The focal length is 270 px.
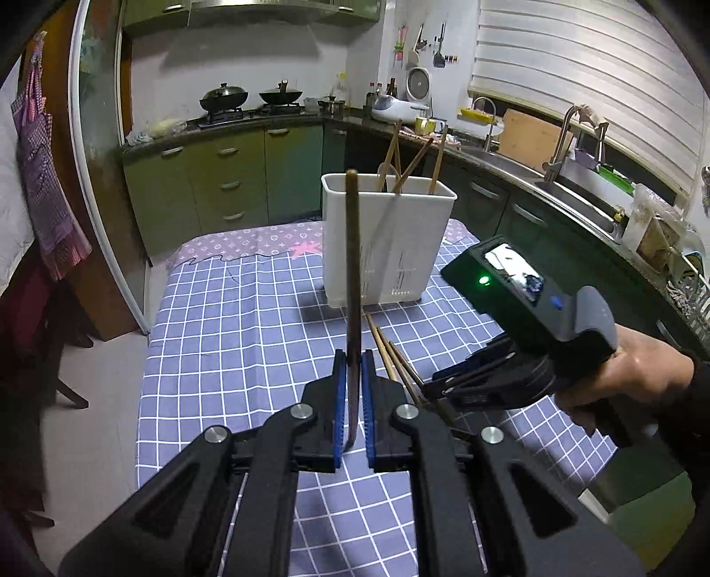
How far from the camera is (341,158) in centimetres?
152.5

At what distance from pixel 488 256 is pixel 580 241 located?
0.734m

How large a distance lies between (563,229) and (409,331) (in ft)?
2.224

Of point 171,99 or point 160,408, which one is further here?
point 171,99

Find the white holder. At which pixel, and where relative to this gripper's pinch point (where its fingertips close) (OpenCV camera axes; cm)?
(386,244), offset (3.8, -8.7, 16.8)

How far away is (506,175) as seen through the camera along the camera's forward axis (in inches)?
30.01

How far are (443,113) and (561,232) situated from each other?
3.903 ft

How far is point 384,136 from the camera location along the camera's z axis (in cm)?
114.2

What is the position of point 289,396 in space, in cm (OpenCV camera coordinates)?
(-6.4, 10.5, 25.8)

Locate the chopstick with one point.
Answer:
(352,284)

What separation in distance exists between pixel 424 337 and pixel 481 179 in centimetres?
77.0

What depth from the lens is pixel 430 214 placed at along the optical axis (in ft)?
0.922

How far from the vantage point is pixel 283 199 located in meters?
1.772

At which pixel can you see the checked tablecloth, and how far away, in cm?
(231, 337), 30.5 cm

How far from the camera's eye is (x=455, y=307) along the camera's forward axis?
376mm

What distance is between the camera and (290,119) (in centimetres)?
140.4

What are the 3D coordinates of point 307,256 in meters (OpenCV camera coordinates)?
(-0.072, -0.057, 0.437)

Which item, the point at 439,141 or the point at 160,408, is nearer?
the point at 160,408

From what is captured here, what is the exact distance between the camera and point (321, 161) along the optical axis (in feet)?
5.661

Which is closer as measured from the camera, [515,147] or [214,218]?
[515,147]
